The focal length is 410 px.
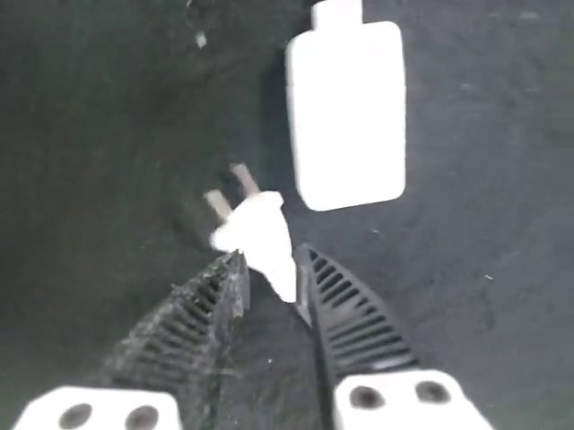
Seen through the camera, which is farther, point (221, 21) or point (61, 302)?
point (61, 302)

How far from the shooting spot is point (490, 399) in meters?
0.185

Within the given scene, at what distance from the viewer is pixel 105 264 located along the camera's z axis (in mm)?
136

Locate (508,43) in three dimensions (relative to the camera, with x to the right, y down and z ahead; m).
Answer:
(0.072, -0.053, 0.130)

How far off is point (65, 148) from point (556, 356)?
21.5cm

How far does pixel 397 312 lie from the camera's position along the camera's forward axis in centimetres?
16.1

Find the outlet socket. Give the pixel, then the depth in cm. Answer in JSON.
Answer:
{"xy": [345, 111], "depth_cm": 11.1}

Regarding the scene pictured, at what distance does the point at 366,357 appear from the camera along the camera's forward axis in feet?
0.282

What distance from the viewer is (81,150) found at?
123 millimetres

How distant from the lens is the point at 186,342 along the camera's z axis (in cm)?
9.1

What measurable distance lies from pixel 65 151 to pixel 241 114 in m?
0.054

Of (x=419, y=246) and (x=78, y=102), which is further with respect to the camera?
(x=419, y=246)

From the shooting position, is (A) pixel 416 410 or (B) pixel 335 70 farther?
(B) pixel 335 70

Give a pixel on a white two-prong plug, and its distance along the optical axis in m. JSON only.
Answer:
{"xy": [256, 235], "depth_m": 0.133}

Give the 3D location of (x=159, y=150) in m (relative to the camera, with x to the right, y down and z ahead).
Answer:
(-0.038, -0.018, 0.126)

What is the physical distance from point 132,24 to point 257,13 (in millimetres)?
35

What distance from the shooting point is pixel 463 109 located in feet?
0.446

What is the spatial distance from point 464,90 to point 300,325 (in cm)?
10.1

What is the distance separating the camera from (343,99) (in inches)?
4.33
